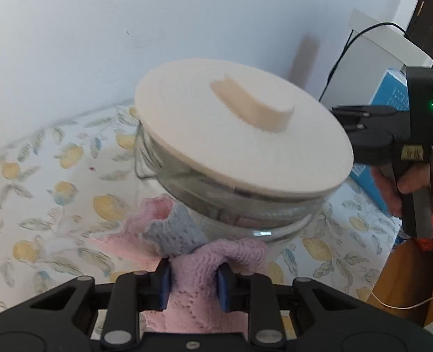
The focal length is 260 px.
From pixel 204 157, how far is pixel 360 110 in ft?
0.747

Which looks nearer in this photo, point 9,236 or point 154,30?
point 9,236

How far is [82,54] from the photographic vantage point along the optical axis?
326 mm

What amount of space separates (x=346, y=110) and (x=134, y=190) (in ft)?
0.908

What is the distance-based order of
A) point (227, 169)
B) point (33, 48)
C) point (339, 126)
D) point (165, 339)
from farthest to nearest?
point (33, 48), point (339, 126), point (227, 169), point (165, 339)

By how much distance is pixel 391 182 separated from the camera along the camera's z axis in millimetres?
231

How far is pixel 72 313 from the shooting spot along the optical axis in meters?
0.060

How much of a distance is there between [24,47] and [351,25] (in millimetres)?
750

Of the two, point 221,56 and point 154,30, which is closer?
point 154,30

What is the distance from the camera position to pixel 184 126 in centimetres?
13.0

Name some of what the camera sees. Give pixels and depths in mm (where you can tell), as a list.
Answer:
- lemon-print tablecloth (4, 203): 246 mm
- blue box (402, 99): 317 mm
- black cable (361, 33)
- glass container (243, 221)
- cream lid (239, 130): 141 mm
- white wall (90, 30): 308 mm

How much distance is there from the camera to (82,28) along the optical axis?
0.295 meters

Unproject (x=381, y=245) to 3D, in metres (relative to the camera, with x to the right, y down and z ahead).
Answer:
(0.279, 0.107, 0.359)

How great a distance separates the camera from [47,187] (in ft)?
0.917

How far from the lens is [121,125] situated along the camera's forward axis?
1.291ft

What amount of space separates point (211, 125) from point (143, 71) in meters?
0.362

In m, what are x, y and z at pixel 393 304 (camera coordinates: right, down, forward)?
(1.057, 0.711, 1.108)

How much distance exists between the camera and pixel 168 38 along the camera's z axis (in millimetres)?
419
